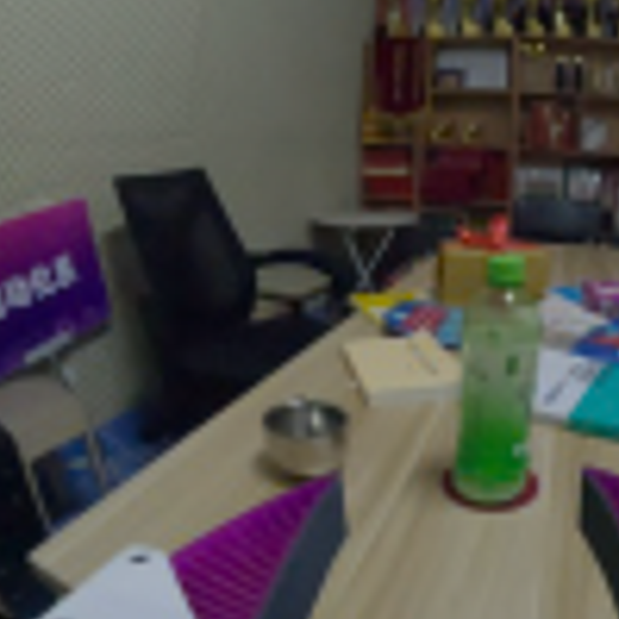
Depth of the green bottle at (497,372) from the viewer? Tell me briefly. 0.4m or so.
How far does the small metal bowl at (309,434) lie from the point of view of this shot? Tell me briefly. Close to 0.5m.
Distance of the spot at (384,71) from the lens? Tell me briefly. It's roughly 3.3m from the lens.
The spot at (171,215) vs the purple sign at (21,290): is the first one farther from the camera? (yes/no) Yes.
